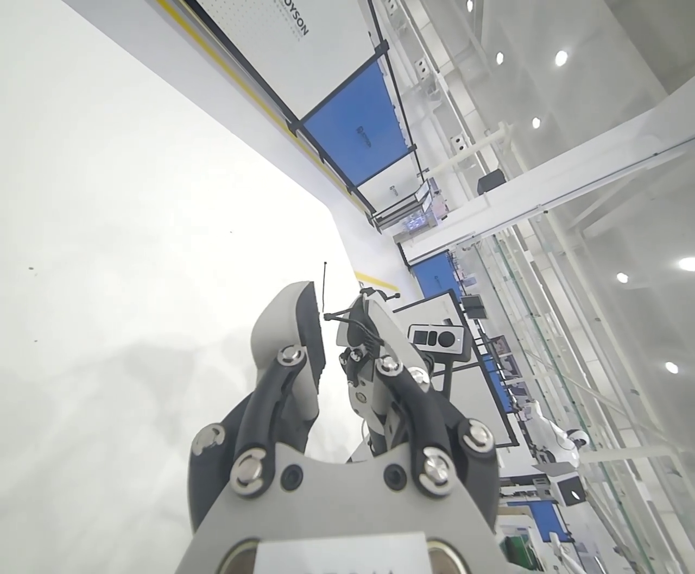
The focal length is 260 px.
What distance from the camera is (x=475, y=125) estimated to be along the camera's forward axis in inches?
164.14

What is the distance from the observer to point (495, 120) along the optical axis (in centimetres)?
404.9

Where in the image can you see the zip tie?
(339,314)

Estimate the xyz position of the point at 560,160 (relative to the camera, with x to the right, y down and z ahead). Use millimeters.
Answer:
(2711, -1814, 3030)

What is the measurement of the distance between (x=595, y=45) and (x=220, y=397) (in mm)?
4616

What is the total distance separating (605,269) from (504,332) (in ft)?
5.543

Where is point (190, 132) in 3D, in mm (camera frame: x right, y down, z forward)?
(-219, -243, 343)

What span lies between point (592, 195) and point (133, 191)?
16.633 feet

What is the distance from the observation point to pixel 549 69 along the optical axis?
3.097m

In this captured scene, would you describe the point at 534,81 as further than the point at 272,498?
Yes

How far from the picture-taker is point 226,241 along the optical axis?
1.071 ft

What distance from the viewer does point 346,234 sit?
256.4cm

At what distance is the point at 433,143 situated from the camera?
4.169m

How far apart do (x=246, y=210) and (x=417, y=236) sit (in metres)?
4.315

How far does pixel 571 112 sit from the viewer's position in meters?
3.067

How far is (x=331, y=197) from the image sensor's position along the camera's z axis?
2.580 meters

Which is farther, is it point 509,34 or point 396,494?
point 509,34
